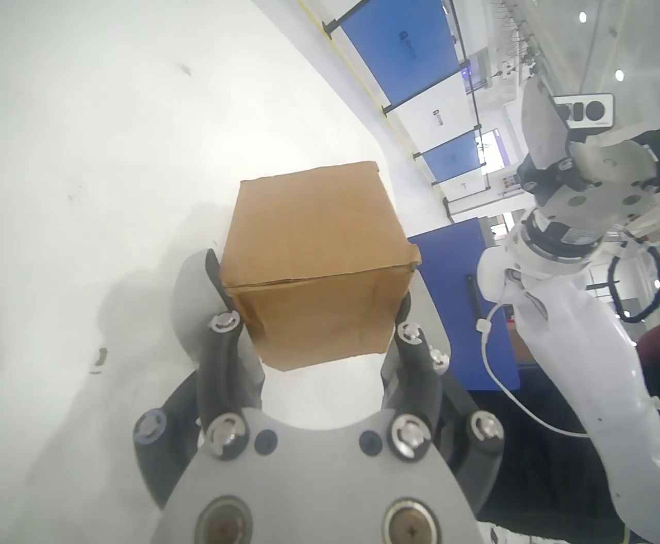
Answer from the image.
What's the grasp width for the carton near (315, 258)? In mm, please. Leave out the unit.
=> 75
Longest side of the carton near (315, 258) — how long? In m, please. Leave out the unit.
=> 0.108
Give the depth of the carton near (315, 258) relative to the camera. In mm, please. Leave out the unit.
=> 97
